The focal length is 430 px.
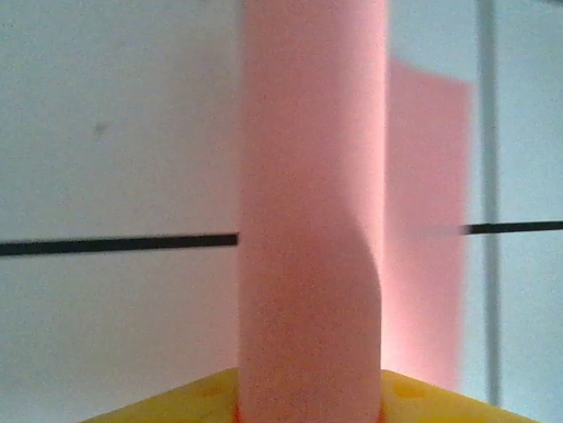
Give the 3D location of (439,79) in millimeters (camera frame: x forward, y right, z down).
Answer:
(163, 60, -50)

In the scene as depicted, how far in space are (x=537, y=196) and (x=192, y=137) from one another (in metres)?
0.146

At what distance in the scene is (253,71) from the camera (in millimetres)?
71

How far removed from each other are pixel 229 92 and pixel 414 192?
2.92 inches

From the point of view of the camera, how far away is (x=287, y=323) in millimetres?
66

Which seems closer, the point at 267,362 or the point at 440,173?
the point at 267,362

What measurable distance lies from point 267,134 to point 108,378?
8.8 cm

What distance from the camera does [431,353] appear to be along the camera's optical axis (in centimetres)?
15.7

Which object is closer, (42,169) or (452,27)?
(42,169)

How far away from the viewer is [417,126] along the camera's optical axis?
15.8 cm

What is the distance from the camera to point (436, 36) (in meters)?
0.162

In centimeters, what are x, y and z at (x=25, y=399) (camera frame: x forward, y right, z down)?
(11.1, -6.5, 4.8)

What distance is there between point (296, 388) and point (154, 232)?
0.073m

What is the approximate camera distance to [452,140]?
0.538 ft

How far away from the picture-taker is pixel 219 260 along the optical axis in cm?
13.0

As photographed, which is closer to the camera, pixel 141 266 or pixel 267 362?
pixel 267 362

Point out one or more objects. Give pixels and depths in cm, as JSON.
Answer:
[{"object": "paper", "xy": [309, 185], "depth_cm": 6.6}]

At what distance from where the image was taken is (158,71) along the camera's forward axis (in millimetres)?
126
